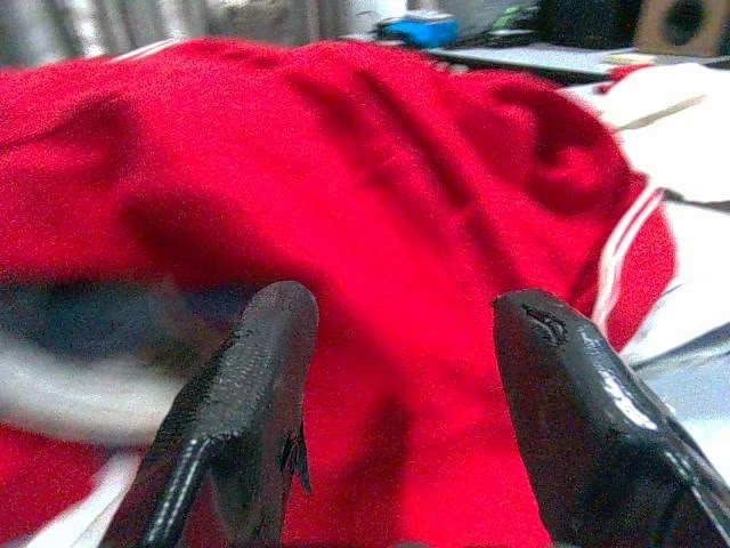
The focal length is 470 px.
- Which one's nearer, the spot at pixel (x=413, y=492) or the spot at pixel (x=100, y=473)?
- the spot at pixel (x=413, y=492)
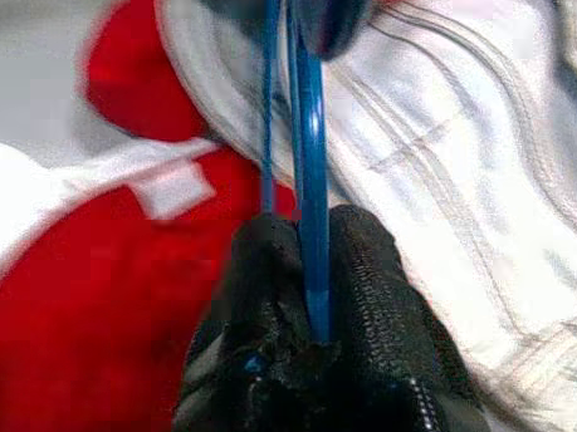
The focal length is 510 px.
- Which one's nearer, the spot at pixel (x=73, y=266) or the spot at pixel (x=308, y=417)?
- the spot at pixel (x=308, y=417)
